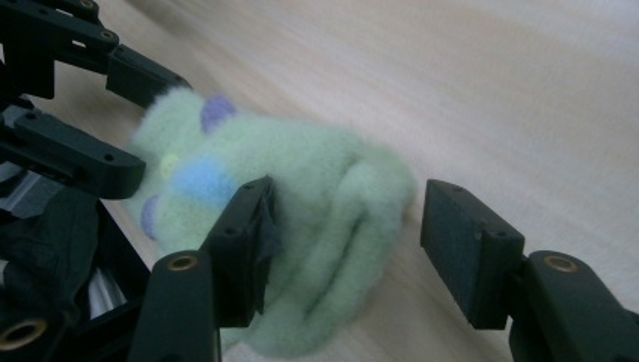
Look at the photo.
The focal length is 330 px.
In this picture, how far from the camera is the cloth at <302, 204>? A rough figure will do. 96 mm.
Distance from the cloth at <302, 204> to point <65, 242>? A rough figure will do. 290 mm.
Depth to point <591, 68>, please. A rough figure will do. 125 mm.
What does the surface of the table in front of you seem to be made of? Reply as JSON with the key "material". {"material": "wood or wood-effect laminate"}
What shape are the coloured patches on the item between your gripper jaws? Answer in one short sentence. They are roundish spots.
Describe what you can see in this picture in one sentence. A soft, fuzzy pale green item with purple, blue and yellow patches lies bunched up on a light tabletop, with black gripper jaws around it and another pair of black jaws at its far end on the left.
